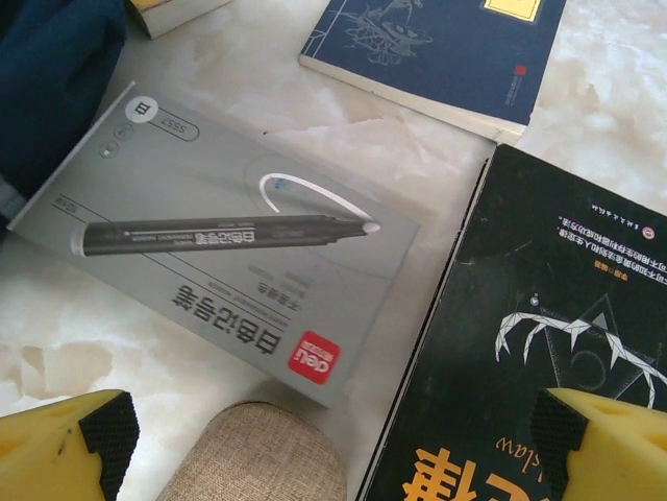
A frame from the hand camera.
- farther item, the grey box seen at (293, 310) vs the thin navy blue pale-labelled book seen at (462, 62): the thin navy blue pale-labelled book
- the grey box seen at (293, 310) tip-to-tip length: 147 millimetres
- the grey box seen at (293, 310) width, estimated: 82 millimetres
